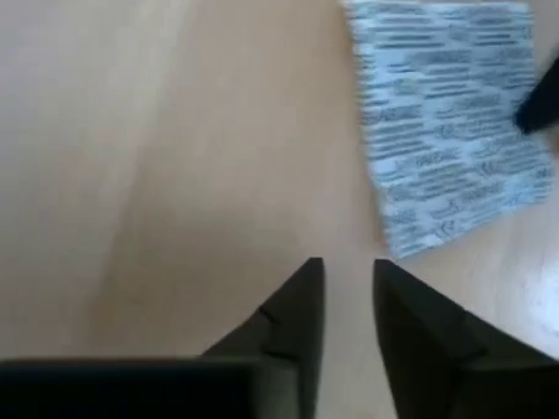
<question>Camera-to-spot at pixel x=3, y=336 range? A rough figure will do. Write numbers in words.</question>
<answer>nine centimetres</answer>
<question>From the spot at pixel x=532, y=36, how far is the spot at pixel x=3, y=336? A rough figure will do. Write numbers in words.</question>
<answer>twenty centimetres</answer>
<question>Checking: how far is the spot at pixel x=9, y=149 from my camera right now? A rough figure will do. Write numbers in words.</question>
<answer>nine centimetres</answer>
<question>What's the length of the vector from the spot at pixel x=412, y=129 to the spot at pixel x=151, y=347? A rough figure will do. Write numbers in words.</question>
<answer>ten centimetres</answer>
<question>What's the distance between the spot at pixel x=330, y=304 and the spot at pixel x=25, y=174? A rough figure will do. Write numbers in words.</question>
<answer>nine centimetres</answer>
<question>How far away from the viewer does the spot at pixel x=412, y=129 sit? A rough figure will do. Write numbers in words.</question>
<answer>thirteen centimetres</answer>
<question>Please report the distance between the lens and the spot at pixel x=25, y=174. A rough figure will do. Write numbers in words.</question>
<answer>nine centimetres</answer>
